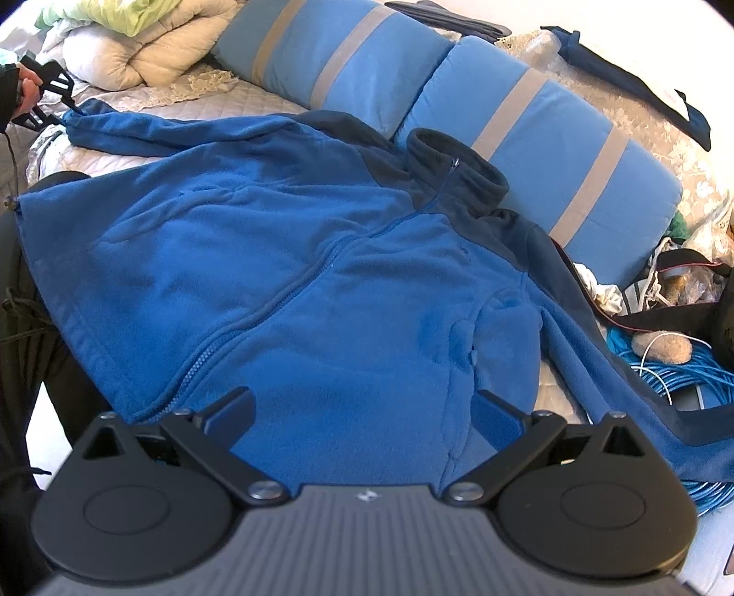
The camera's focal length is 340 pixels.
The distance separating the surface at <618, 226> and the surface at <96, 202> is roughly 83 centimeters.
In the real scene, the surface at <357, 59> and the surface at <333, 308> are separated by 64 centimeters, point to point.
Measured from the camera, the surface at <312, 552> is 4 centimeters away.
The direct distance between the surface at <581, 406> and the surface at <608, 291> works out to 31 centimeters.
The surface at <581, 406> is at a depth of 37 centimeters.
